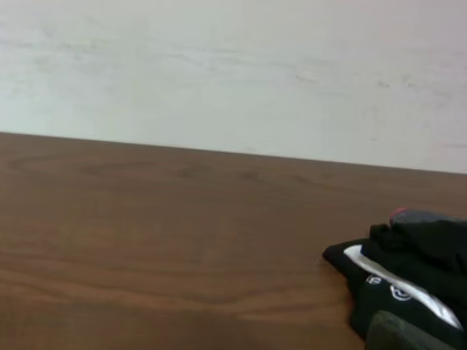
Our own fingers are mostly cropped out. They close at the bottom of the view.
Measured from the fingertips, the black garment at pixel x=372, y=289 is 28.2 cm away.
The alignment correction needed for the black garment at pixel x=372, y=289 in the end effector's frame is 16.2 cm to the right and 13.1 cm down.
